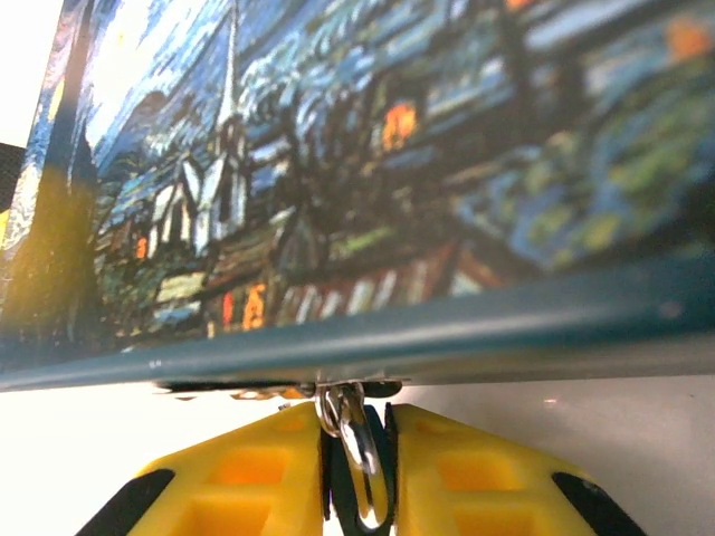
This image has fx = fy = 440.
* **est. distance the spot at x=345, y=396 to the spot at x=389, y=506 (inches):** 0.8
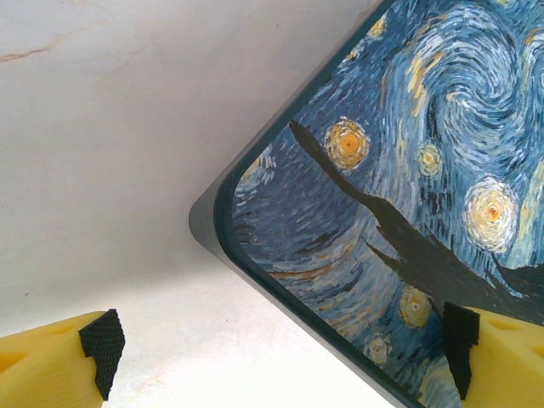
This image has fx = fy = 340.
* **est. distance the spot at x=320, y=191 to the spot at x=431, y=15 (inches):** 2.5
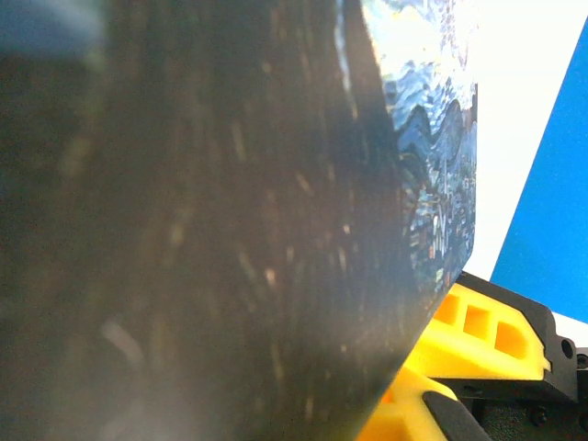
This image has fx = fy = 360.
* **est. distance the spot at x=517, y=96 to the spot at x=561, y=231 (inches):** 8.4
